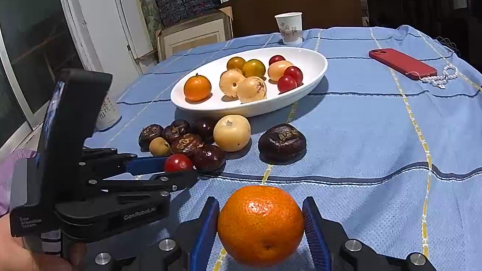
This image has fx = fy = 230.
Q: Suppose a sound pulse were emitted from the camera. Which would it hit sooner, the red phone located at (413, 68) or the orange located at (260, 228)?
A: the orange
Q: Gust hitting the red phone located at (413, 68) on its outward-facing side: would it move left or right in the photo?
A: left
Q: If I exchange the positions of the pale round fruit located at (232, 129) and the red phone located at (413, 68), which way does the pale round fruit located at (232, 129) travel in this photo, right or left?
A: right
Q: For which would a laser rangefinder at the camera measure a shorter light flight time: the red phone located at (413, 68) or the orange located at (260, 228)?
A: the orange
